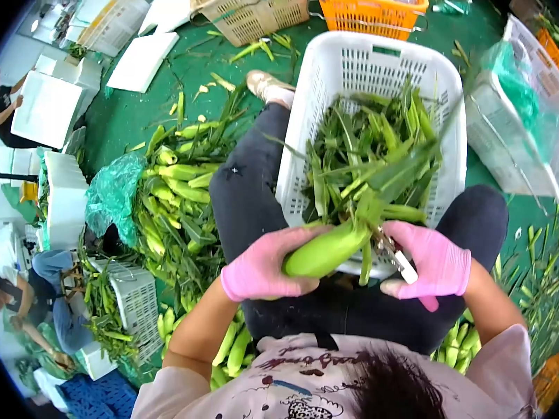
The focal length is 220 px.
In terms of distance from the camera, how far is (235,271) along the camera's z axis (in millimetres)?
272

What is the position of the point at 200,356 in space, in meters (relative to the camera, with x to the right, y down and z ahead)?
(-0.142, 0.258, 0.294)

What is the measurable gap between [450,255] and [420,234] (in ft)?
0.163

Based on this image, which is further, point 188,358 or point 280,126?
point 280,126

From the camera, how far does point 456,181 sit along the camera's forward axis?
36.2 centimetres

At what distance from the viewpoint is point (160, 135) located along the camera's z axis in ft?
2.838

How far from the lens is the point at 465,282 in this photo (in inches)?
6.60

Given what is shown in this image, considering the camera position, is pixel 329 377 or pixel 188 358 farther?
pixel 188 358

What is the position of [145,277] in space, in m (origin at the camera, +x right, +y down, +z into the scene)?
(-0.681, 0.342, 0.892)

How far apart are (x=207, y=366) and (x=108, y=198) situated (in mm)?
939

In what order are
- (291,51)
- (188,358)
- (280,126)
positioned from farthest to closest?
1. (291,51)
2. (280,126)
3. (188,358)

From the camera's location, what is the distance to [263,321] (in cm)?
39.2

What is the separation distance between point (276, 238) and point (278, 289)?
6.6 centimetres

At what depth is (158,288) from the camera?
95.6 cm

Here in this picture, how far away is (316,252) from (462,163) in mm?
413

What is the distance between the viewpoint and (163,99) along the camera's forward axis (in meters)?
0.937

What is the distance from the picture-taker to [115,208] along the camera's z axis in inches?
33.44

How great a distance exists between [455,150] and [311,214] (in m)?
0.429

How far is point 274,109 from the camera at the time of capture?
605mm

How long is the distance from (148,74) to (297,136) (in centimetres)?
119.2

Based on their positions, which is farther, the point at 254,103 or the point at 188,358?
the point at 254,103

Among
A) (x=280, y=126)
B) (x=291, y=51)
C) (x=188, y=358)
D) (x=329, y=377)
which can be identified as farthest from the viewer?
(x=291, y=51)

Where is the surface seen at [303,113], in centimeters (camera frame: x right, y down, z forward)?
(5.6, -22.8, 47.3)
